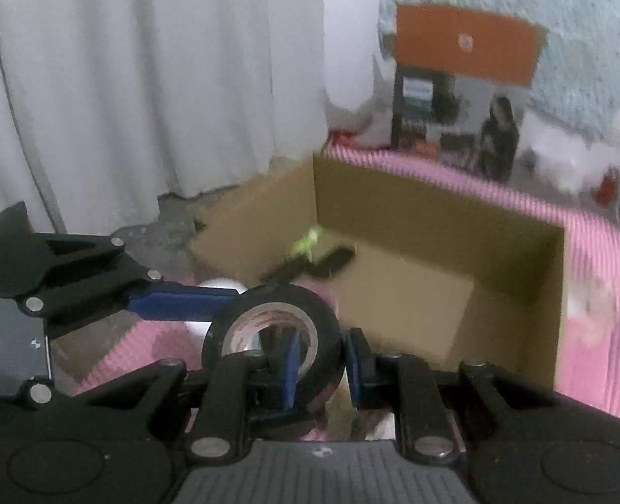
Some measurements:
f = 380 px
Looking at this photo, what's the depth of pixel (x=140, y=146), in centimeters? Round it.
The depth is 121 centimeters.
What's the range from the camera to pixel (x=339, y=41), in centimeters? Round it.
Around 141 centimeters.
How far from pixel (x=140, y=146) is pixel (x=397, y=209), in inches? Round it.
42 inches or so.
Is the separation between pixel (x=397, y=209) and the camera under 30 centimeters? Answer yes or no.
no
